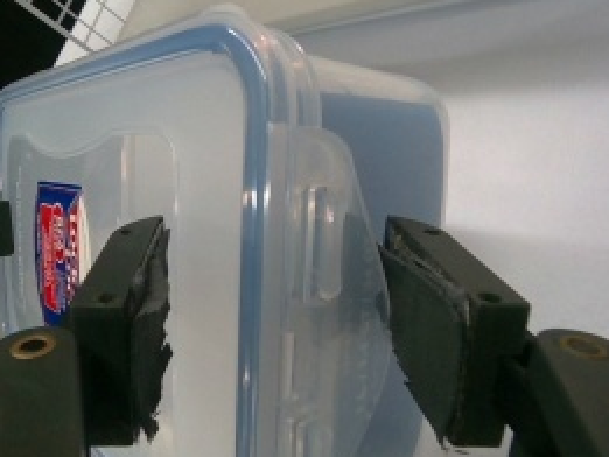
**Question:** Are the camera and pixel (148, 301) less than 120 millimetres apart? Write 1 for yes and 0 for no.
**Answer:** 1

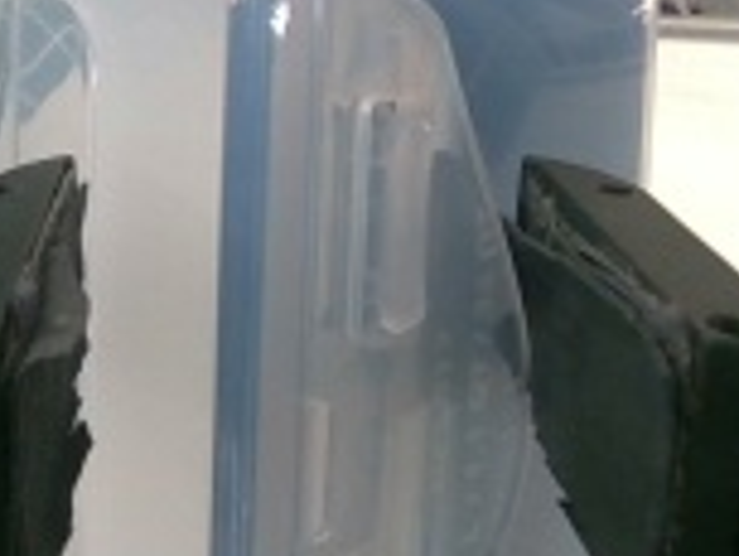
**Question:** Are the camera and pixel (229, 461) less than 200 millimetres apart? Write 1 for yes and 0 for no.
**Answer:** 1

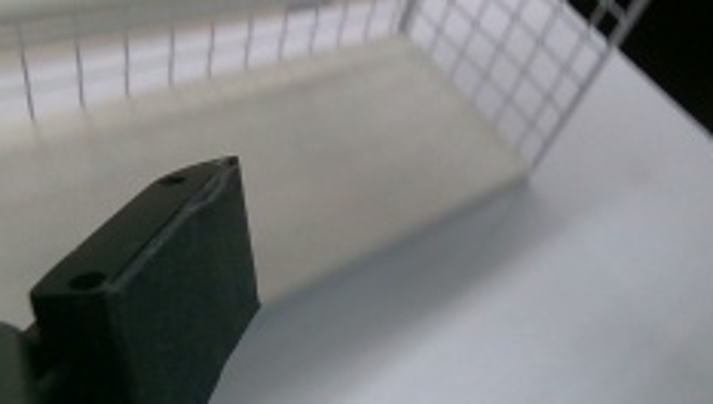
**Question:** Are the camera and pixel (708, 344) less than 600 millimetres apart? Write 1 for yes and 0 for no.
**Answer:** 1

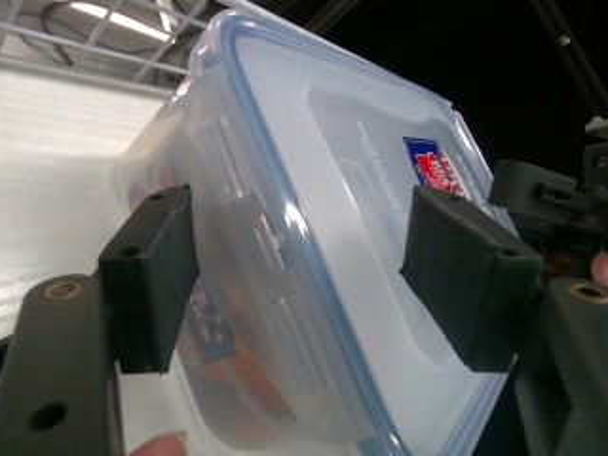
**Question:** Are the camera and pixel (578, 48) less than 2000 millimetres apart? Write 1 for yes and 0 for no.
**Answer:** 1

